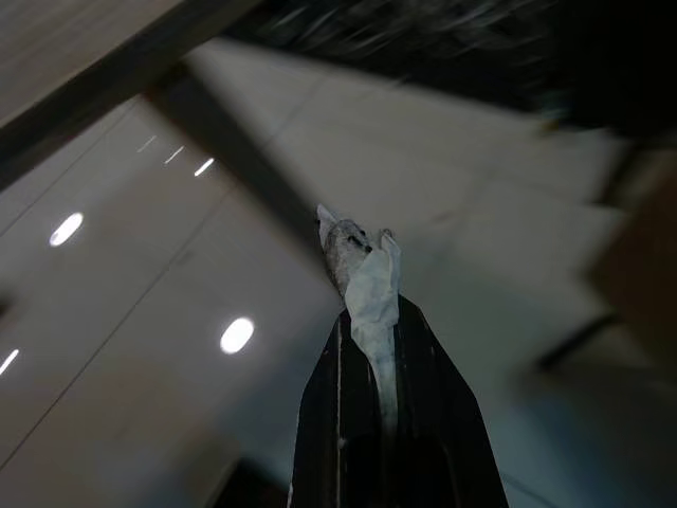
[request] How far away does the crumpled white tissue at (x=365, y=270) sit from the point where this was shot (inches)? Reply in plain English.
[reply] The distance between the lens and the crumpled white tissue at (x=365, y=270) is 3.6 inches.
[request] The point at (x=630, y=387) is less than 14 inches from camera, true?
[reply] nope
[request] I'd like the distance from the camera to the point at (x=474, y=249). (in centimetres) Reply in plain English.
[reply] Seen from the camera, the point at (x=474, y=249) lies at a depth of 90.2 centimetres.
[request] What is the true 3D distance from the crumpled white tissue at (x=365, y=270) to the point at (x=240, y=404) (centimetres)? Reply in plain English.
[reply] Between the crumpled white tissue at (x=365, y=270) and the point at (x=240, y=404), the distance is 84.2 centimetres.
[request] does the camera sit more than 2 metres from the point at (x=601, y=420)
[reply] nope
